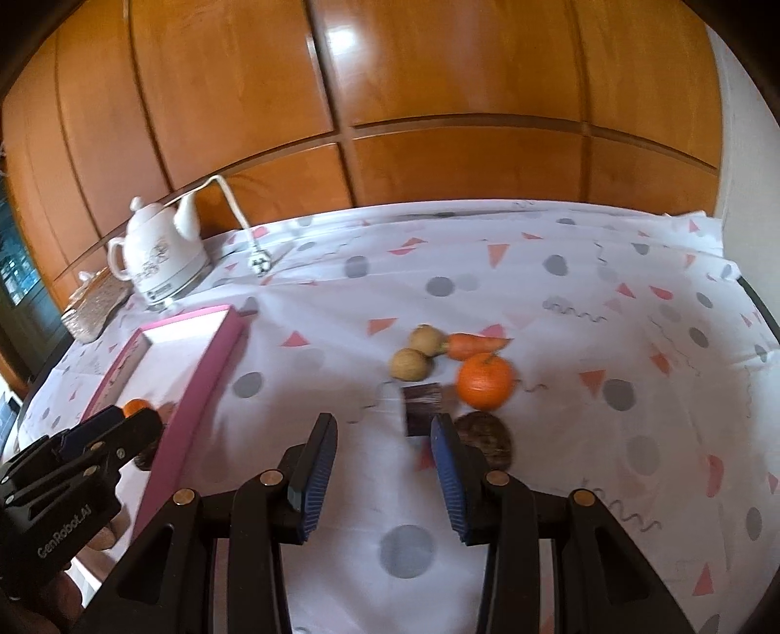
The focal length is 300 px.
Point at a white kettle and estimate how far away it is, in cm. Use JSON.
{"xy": [166, 260], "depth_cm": 37.6}
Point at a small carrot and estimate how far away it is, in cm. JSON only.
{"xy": [461, 344], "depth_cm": 22.1}
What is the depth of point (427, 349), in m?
0.23
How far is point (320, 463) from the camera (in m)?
0.09
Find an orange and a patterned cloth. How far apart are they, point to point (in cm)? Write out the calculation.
Orange: pixel (486, 377), depth: about 17.9 cm
Patterned cloth: pixel (640, 350), depth: about 19.3 cm
Difference in the image plane: about 16.5 cm
Depth difference = 19.3 - 17.9 = 1.4 cm
Distance = sqrt(difference in the image plane^2 + depth difference^2) = sqrt(16.5^2 + 1.4^2) = 16.6 cm
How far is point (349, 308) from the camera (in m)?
0.29
